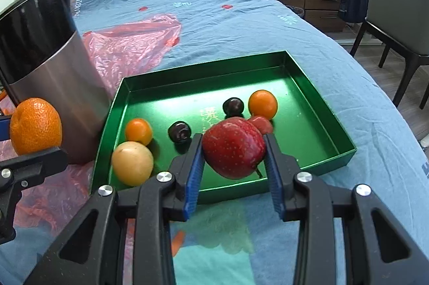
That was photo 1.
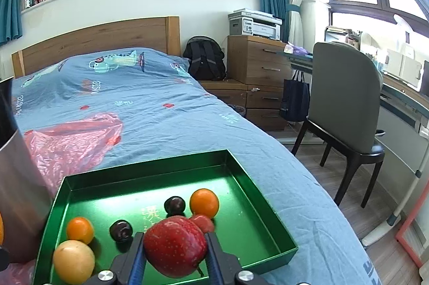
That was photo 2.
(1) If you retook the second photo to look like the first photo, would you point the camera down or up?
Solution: down
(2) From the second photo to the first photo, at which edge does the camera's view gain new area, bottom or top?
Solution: bottom
